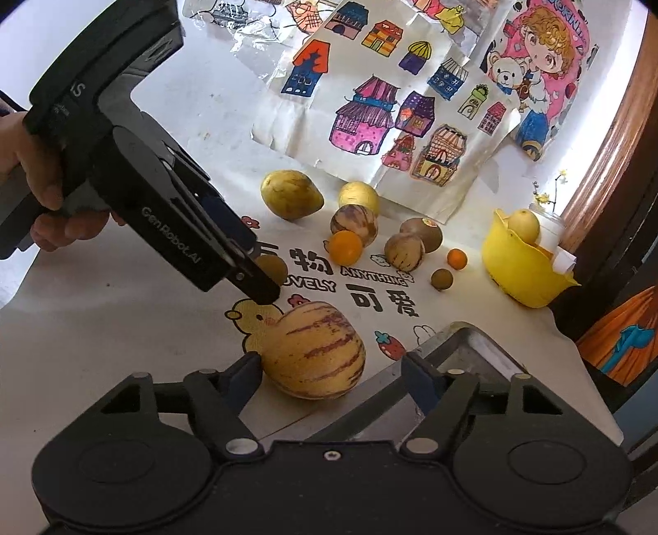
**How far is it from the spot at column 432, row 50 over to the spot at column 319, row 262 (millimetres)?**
322 millimetres

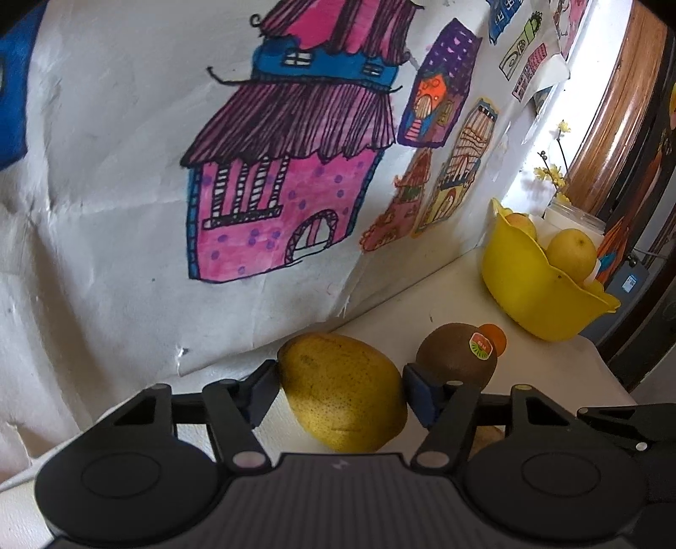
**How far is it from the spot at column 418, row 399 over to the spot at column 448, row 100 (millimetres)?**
134 millimetres

